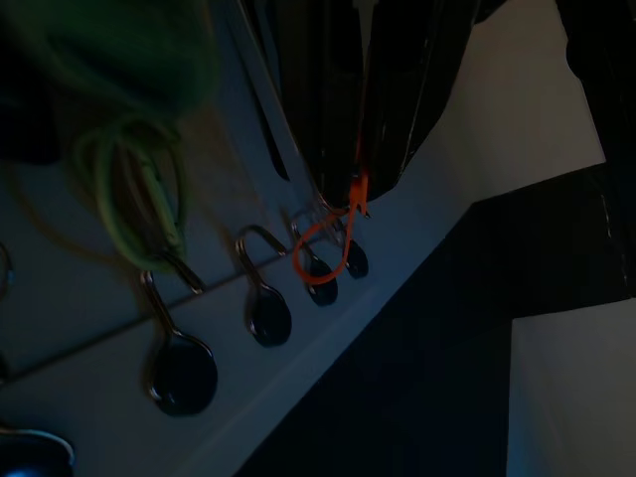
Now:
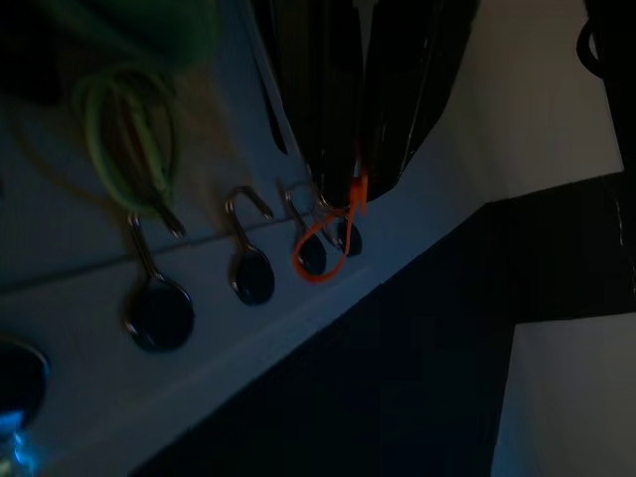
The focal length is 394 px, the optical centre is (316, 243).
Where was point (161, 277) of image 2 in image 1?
[180, 334]
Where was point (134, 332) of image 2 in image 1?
[158, 398]
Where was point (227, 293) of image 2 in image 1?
[245, 338]
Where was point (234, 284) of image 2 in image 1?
[251, 328]
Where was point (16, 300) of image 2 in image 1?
[32, 385]
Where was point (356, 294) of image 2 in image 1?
[367, 316]
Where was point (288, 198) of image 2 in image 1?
[294, 227]
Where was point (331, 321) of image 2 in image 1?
[347, 349]
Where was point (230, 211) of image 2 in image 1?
[240, 250]
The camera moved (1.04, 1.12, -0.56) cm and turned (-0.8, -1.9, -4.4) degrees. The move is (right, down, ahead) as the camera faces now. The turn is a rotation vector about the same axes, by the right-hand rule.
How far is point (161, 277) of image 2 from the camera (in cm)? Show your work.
Match in image 1: (180, 334)
Lens distortion: small
Without the rotation = (180, 334) rotated by (0.8, 1.9, 4.4) degrees = (189, 317)
Shift in y = 317 - 277 = 40 px
Pixels from centre = 317 - 243 = 74 px
Depth = (focal length * move down - pixels from centre * move ahead) / shift = (394 * 1.12 - 74 * (-0.56)) / 40 = (441.28 - (-41.44)) / 40 = 482.72 / 40 = 12.1 cm
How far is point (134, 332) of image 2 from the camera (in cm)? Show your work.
Match in image 1: (158, 398)
Lens distortion: small
Without the rotation = (158, 398) rotated by (0.8, 1.9, 4.4) degrees = (163, 378)
Shift in y = 378 - 332 = 46 px
Pixels from centre = 378 - 243 = 135 px
Depth = (focal length * move down - pixels from centre * move ahead) / shift = (394 * 1.12 - 135 * (-0.56)) / 46 = (441.28 - (-75.6)) / 46 = 516.88 / 46 = 11.2 cm
